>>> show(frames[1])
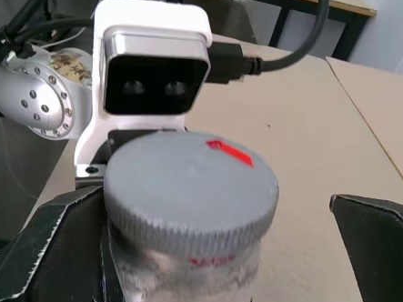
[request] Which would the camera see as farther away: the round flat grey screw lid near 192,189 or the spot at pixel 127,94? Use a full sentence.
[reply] Depth comparison of the round flat grey screw lid near 192,189 and the spot at pixel 127,94: the farther is the spot at pixel 127,94.
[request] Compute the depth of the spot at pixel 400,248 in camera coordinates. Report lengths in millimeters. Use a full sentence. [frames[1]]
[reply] The spot at pixel 400,248 is at a depth of 73 millimetres.
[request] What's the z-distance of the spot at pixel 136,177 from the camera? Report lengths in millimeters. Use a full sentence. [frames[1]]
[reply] Seen from the camera, the spot at pixel 136,177 lies at a depth of 95 millimetres.
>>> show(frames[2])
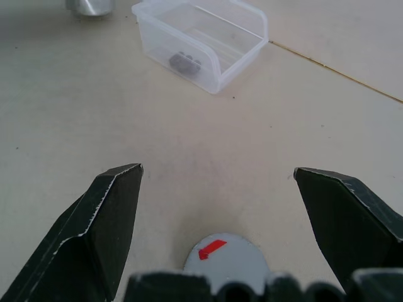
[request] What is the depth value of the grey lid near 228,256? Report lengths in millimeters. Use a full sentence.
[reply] The grey lid near 228,256 appears at a camera distance of 149 millimetres.
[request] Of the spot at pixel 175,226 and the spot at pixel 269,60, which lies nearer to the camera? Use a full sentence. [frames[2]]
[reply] In the comparison between the spot at pixel 175,226 and the spot at pixel 269,60, the closer to the camera is the spot at pixel 175,226.
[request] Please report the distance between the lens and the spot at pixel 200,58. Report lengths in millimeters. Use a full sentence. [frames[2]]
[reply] The depth at the spot at pixel 200,58 is 213 millimetres.
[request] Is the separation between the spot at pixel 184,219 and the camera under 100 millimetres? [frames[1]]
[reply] yep
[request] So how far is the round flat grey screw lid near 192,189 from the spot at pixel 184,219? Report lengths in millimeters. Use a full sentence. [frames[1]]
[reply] The Euclidean distance from the round flat grey screw lid near 192,189 to the spot at pixel 184,219 measures 12 millimetres.
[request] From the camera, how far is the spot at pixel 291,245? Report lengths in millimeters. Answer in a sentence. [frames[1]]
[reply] The camera's distance to the spot at pixel 291,245 comes out to 309 millimetres.
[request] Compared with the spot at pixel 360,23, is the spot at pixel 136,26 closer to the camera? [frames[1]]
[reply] yep
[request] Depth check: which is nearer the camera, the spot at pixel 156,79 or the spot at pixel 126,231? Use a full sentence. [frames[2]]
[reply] Measured from the camera, the closer of the spot at pixel 156,79 and the spot at pixel 126,231 is the spot at pixel 126,231.
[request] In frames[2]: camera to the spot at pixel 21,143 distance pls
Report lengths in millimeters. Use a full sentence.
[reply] Along the camera's viewing axis, the spot at pixel 21,143 is 176 millimetres out.
